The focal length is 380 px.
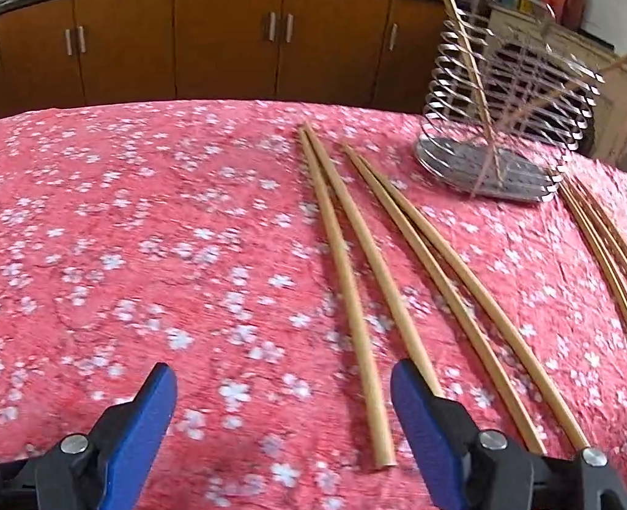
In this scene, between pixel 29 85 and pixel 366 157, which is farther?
pixel 29 85

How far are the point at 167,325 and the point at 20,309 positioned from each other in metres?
0.08

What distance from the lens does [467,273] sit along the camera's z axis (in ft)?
0.67

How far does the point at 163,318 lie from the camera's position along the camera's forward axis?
162 millimetres

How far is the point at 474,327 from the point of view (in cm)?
17.6

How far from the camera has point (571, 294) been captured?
0.21 metres

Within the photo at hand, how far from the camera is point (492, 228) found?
252 millimetres

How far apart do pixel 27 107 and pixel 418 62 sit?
1.57 metres

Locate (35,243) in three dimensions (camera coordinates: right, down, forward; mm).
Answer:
(-166, -9, 182)

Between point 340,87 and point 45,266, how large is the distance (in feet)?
4.42

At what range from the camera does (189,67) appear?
3.901 ft

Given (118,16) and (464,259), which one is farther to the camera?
(118,16)

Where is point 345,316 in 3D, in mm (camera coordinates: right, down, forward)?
(15, 29, 179)

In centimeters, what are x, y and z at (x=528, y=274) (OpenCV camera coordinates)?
(14.3, 1.2, 22.2)

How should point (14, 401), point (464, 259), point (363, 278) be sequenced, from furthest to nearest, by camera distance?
point (464, 259), point (363, 278), point (14, 401)

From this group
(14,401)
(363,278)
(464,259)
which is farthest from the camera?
(464,259)

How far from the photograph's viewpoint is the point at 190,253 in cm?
19.4

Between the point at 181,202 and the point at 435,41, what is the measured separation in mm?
1378

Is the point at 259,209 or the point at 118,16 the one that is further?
the point at 118,16

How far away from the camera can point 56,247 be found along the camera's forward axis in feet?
0.60

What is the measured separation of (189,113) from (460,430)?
1.096 ft

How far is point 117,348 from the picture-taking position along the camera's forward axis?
0.15 meters

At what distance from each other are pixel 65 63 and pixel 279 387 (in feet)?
4.91
